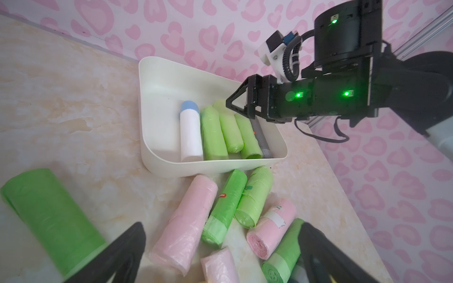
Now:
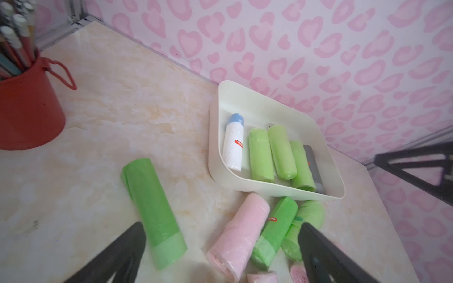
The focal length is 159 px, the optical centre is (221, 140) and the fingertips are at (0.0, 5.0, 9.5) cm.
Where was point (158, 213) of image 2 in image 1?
[67, 232]
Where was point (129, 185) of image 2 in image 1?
[16, 209]
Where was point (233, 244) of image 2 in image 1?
[176, 235]
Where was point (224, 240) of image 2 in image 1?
[166, 235]
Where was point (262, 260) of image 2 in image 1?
[212, 240]
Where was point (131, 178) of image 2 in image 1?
[16, 200]
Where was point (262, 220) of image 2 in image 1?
[209, 200]
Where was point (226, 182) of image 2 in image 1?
[165, 171]
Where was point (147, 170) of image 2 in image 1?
[45, 184]
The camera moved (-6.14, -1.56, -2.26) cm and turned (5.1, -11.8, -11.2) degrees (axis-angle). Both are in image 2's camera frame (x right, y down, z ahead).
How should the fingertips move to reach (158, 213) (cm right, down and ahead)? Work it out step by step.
Same point in image 1: (67, 232)
Lens distortion: small
Corrected for the turn = (67, 232) rotated by (-5.1, 11.8, 11.2) degrees = (102, 209)
Shift in x = 102 − 158 = -56 px
Pixels from centre = 102 − 221 = -119 px
Depth = (focal length × move right − pixels from centre × move ahead) / shift = (159 × (-6.14) − (-119) × (-2.26)) / (-56) = (-976.26 − 268.94) / (-56) = -1245.2 / (-56) = 22.2 cm
Right of the camera ≈ -8.8 cm
Down from the camera ≈ 9.5 cm
From the fingertips = (right, down, depth) − fingertips = (-8.8, 9.5, 22.2) − (0.0, 5.0, 9.5) = (-8.8, 4.5, 12.7) cm
Is that point where the fingertips would close? no
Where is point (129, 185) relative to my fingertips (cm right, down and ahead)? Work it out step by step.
Same point in image 1: (16, 209)
Lens distortion: small
Corrected for the turn = (16, 209) rotated by (-5.1, 11.8, 11.2) degrees = (73, 179)
Shift in x = 73 − 129 = -56 px
Pixels from centre = 73 − 221 = -148 px
Depth = (focal length × move right − pixels from centre × move ahead) / shift = (159 × (-6.14) − (-148) × (-2.26)) / (-56) = (-976.26 − 334.48) / (-56) = -1310.74 / (-56) = 23.4 cm
Right of the camera ≈ -13.6 cm
Down from the camera ≈ 6.2 cm
From the fingertips = (right, down, depth) − fingertips = (-13.6, 6.2, 23.4) − (0.0, 5.0, 9.5) = (-13.6, 1.2, 13.9) cm
Is that point where the fingertips would close? no
